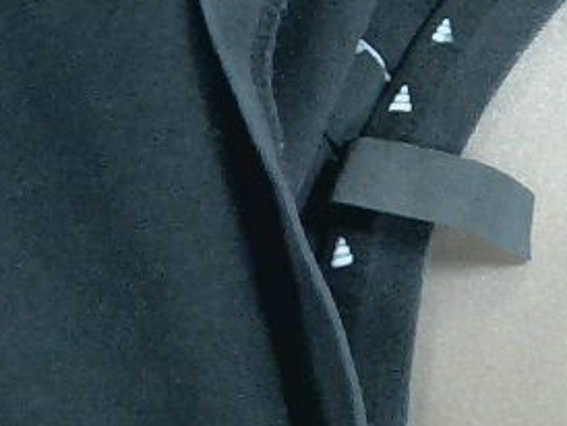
[request] Less than 500 millimetres from the camera: is that where the point at (508,46) is?
a: Yes b: No
[reply] a
[request] What's the camera's distance to the point at (522,162)?
a: 119 millimetres b: 226 millimetres c: 63 millimetres d: 429 millimetres
[reply] b
[request] Of the point at (510,313) and the point at (257,154), is the latter farther from the camera?
a: Yes b: No
[reply] b
